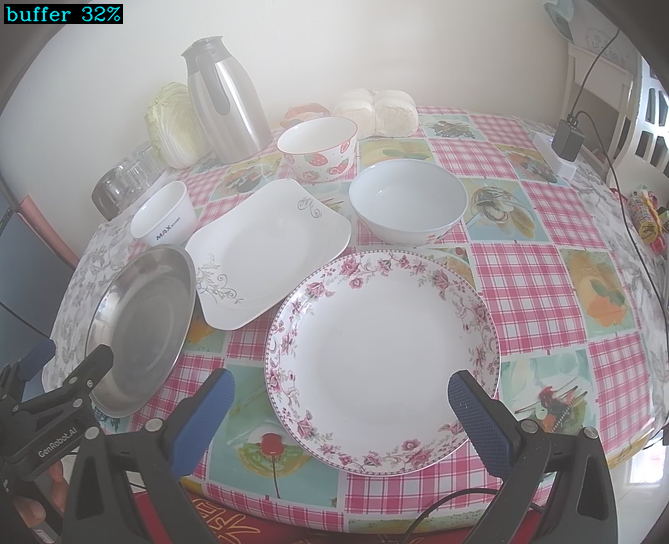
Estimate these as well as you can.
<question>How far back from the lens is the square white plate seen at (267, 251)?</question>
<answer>27.6 centimetres</answer>
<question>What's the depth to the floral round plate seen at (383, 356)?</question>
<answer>20.0 centimetres</answer>
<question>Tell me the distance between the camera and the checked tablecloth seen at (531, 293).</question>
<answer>20.5 centimetres</answer>
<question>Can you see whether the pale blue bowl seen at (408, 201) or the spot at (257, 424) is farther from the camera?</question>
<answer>the pale blue bowl seen at (408, 201)</answer>
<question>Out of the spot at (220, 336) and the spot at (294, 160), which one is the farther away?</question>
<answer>the spot at (294, 160)</answer>
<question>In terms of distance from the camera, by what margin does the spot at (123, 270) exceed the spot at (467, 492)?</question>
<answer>15.3 centimetres</answer>
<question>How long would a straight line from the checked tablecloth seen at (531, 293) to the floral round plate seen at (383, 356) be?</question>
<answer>16.5 centimetres</answer>
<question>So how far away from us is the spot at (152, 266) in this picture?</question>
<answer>29.8 centimetres</answer>
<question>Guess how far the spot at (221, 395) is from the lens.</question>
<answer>8.9 centimetres</answer>
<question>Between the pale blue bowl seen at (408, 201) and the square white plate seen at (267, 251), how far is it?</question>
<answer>16.2 centimetres</answer>
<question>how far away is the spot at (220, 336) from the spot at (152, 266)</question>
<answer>18.2 centimetres</answer>
